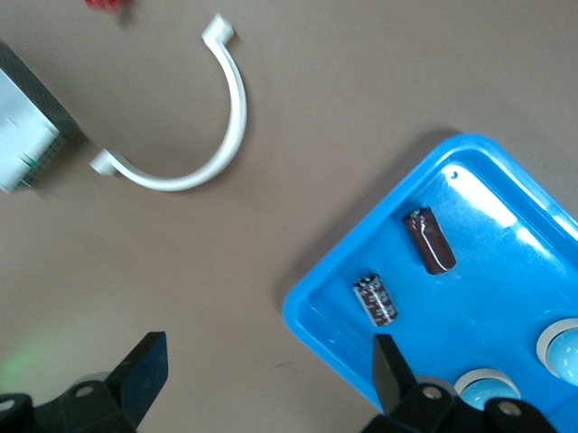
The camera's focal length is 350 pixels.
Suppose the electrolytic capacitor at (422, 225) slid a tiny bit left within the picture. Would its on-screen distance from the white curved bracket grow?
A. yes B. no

B

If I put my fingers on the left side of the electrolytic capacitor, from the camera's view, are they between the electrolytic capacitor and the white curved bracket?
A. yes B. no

A

